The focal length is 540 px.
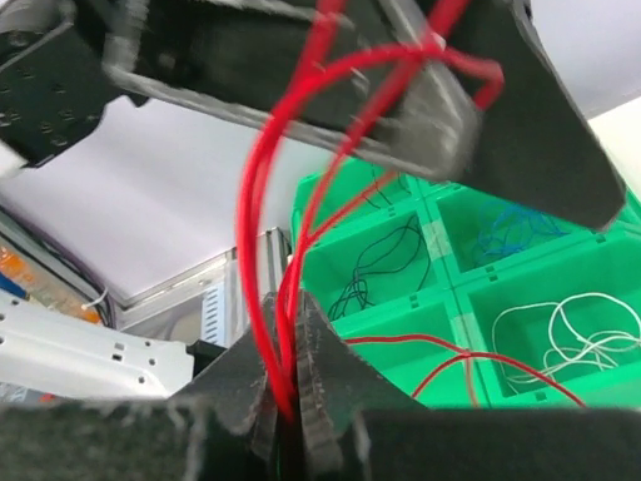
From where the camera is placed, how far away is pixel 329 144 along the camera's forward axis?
0.108 meters

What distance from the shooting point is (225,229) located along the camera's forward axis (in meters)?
0.777

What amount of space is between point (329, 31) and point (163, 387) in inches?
16.21

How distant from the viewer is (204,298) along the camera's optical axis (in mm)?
766

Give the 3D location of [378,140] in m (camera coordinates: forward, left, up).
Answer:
(0.105, -0.011, 0.019)

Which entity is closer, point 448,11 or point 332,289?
point 448,11

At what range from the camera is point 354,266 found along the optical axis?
0.622 m

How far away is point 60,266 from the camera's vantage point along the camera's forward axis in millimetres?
760

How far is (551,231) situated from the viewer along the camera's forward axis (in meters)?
0.562

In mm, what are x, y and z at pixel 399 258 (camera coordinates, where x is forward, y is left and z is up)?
(616, -89, -20)

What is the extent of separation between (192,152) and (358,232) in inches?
9.84

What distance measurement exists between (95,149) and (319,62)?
0.626 m

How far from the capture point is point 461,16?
19.9 cm

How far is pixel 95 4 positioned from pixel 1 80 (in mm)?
55

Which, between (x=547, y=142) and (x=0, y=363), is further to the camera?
(x=0, y=363)

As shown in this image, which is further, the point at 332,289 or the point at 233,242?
the point at 233,242

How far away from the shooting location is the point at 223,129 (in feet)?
2.185
